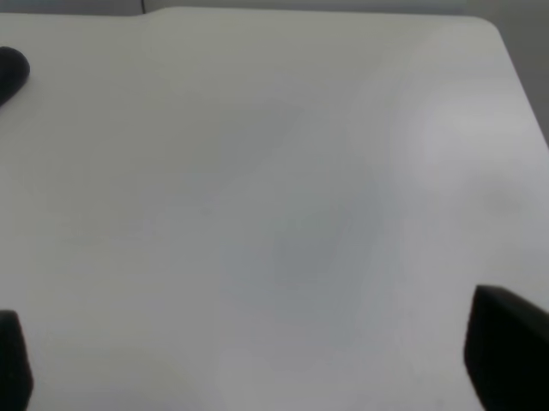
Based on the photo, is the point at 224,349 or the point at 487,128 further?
the point at 487,128

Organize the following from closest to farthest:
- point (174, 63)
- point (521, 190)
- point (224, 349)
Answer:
point (224, 349)
point (521, 190)
point (174, 63)

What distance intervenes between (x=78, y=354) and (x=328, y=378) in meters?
0.173

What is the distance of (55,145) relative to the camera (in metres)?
0.479

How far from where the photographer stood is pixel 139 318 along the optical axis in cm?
38.0

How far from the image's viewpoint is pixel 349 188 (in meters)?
0.445

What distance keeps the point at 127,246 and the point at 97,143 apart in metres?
0.119

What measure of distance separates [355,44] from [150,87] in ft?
0.714

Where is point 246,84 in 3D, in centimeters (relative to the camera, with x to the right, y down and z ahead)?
(-3.3, -13.1, 52.4)

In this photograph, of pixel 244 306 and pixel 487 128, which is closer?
pixel 244 306

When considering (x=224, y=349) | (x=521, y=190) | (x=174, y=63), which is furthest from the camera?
(x=174, y=63)

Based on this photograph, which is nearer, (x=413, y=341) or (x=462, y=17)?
(x=413, y=341)

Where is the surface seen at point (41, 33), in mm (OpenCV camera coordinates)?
(-257, -197, 573)

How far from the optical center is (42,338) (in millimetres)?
376

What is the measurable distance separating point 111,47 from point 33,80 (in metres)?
0.086

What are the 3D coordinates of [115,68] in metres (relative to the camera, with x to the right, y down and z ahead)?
(-0.167, -0.151, 0.540)

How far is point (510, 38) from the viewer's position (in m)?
0.627

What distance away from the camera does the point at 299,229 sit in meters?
0.422

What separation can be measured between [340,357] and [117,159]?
260 millimetres

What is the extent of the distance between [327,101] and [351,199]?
12.0 centimetres

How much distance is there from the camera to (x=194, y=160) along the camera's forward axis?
1.528 ft

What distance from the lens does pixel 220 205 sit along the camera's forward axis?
1.433ft

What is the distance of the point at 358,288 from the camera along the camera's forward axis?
0.390 m
